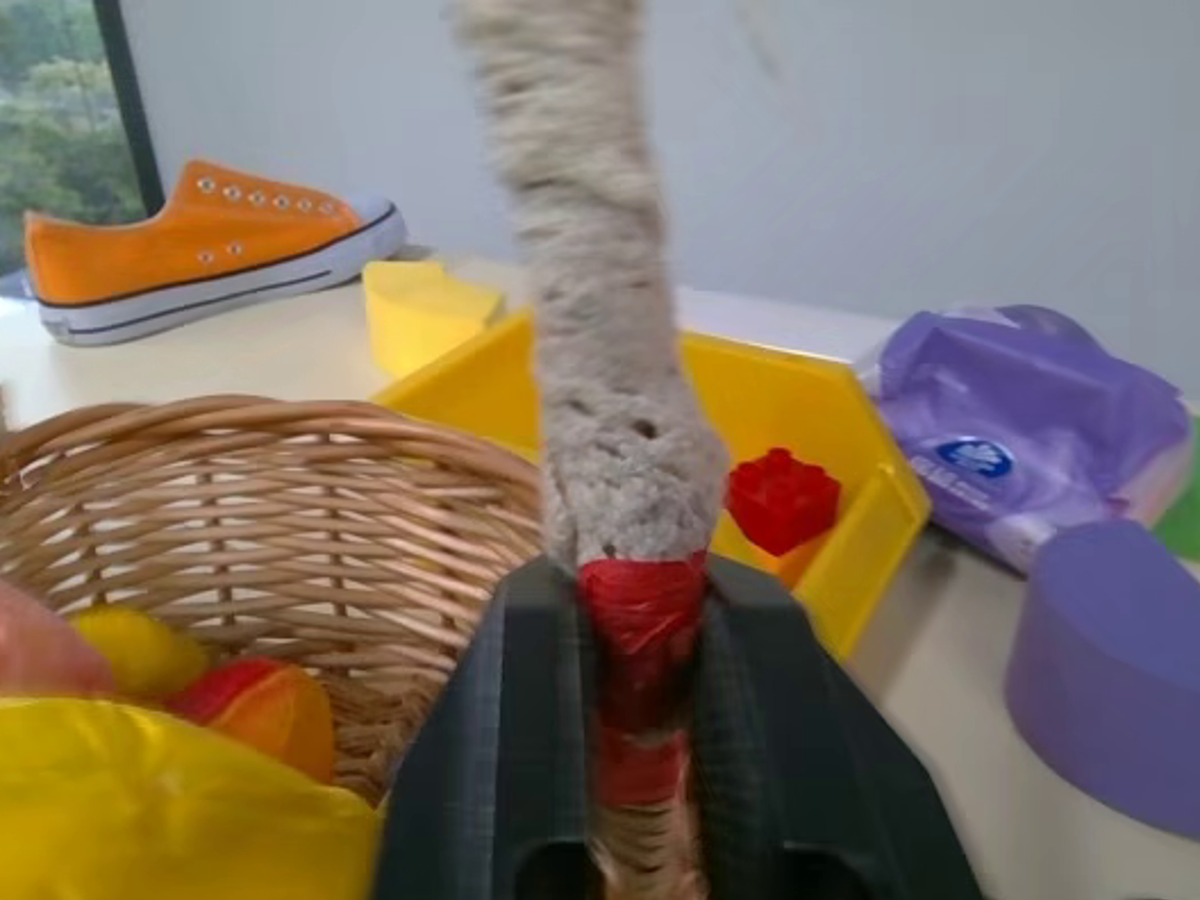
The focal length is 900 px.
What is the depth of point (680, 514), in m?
0.08
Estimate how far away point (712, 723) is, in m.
0.07
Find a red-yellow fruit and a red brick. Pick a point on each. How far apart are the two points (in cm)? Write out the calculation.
Red-yellow fruit: pixel (264, 710), depth ≈ 20.5 cm
Red brick: pixel (782, 496), depth ≈ 32.4 cm
Gap across the image ≈ 16.1 cm
Depth gap = 32.4 - 20.5 = 11.9 cm
Straight-line distance = √(gap across the image² + depth gap²) = √(16.1² + 11.9²) = 20.0 cm
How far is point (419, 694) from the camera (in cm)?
25.0
